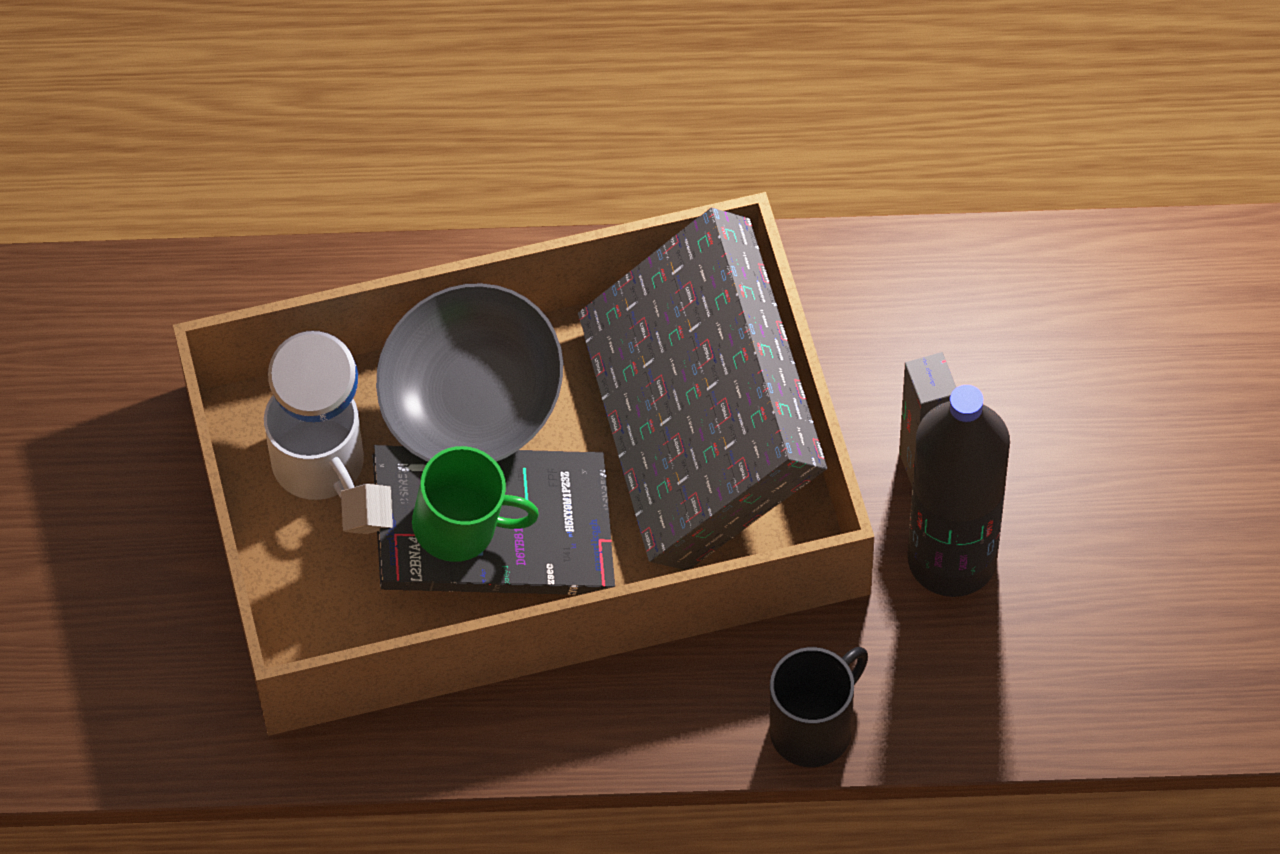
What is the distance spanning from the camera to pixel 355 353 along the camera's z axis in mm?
4544

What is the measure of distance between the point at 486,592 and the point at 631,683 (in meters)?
0.172

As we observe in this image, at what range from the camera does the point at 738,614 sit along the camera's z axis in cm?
437.3

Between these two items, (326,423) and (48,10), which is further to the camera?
(48,10)

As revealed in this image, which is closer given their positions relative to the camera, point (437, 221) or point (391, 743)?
point (391, 743)

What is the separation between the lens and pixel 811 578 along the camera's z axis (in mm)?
4346

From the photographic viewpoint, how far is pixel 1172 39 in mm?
5607

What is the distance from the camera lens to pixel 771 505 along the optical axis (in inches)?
171.09

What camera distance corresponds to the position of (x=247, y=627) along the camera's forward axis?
14.001ft

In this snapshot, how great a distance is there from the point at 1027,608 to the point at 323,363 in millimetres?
723

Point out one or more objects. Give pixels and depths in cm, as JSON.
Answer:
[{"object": "block", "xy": [366, 508], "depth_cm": 433.5}, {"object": "bottle", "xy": [958, 495], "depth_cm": 422.5}]

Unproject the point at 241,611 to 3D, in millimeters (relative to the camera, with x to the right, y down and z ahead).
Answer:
(-376, 174, 4276)

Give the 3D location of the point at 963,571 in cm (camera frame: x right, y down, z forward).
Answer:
(31.1, 13.9, 435.9)

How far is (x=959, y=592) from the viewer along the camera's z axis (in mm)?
4397

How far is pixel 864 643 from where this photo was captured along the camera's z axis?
4382mm

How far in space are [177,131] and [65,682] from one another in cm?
133.8

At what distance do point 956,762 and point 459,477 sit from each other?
21.58 inches
